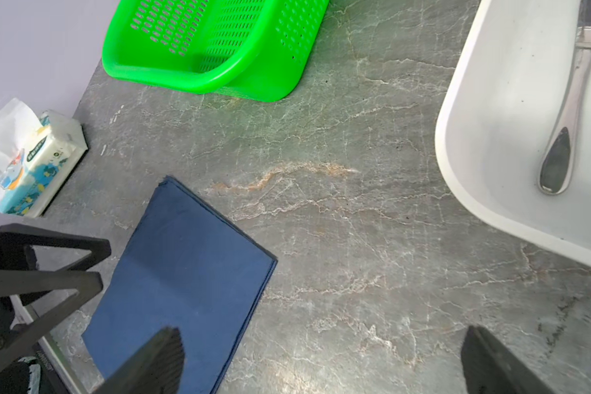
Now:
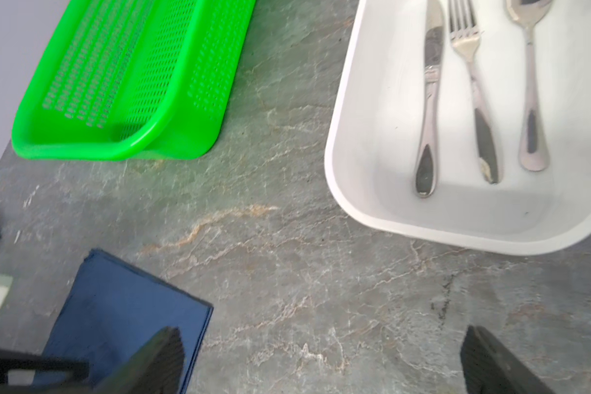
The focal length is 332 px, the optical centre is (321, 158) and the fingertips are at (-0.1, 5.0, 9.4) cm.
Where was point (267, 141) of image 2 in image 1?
[354, 94]
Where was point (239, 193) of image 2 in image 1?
[315, 147]
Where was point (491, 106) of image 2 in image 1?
out of view
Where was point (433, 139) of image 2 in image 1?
[575, 122]
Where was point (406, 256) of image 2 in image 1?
[512, 260]
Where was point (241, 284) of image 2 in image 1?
[308, 244]
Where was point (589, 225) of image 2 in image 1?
out of view
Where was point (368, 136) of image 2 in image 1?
[486, 105]
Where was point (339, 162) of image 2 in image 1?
[452, 132]
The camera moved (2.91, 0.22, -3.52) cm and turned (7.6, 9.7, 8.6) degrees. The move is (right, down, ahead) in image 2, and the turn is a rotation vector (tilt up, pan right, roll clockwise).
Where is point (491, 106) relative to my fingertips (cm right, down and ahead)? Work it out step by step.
Same point in image 1: out of view, so can't triangulate
Depth ≈ 26.3 cm
Right of the camera ≈ 13.5 cm
Down from the camera ≈ -3.9 cm
From the fingertips = (right, down, depth) - fingertips = (13.5, -3.9, 26.3) - (-0.1, 5.0, 9.4) = (13.6, -8.9, 16.9) cm
If I closed now, would that point be between the fingertips? no
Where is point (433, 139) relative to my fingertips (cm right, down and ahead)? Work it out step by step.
Same point in image 1: (575, 122)
Lens distortion: small
Corrected for the turn = (575, 122) rotated by (-7.6, -9.7, -8.6) degrees = (489, 138)
Parallax in x = 489 - 433 = 56 px
Pixels from centre = 489 - 321 = 168 px
Depth = (focal length · move right - pixels from centre · move ahead) / parallax = (332 · 2.91 - 168 · (-3.52)) / 56 = (966.12 - (-591.36)) / 56 = 1557.48 / 56 = 27.8 cm
Right of the camera = (x - centre x) · depth / focal length = (433 - 321) · 27.8 / 332 = 9.4 cm
Down from the camera = (y - centre y) · depth / focal length = (139 - 158) · 27.8 / 332 = -1.6 cm
From the fingertips = (right, down, depth) - fingertips = (9.4, -1.6, 27.8) - (-0.1, 5.0, 9.4) = (9.5, -6.6, 18.4) cm
If I closed now, would that point be between the fingertips? no
